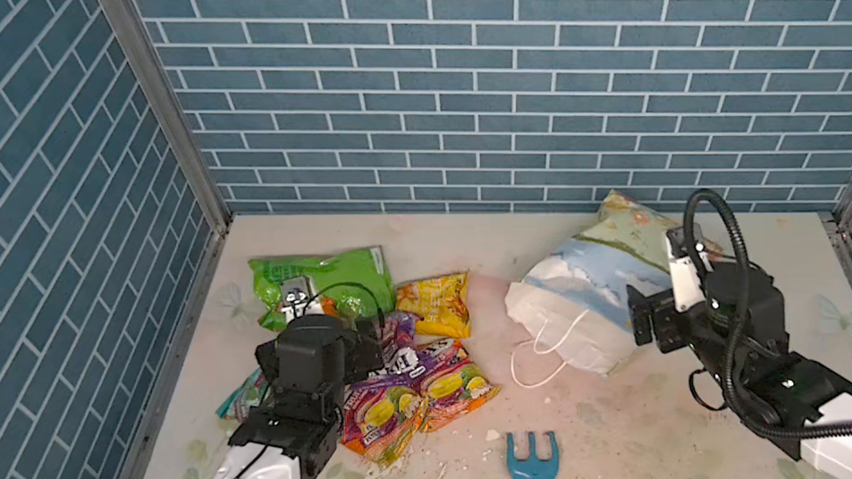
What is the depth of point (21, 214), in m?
0.775
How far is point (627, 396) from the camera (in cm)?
99.8
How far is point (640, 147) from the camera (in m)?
1.164
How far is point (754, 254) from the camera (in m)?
1.208
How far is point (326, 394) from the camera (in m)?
0.677
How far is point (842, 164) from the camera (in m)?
1.198
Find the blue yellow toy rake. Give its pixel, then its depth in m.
(535, 473), 0.898 m
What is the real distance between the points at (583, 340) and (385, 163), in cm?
48.6
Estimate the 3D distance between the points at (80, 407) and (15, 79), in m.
0.419
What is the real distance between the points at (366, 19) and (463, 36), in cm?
14.6
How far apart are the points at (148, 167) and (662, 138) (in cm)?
85.8
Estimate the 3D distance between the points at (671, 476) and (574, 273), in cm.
32.1
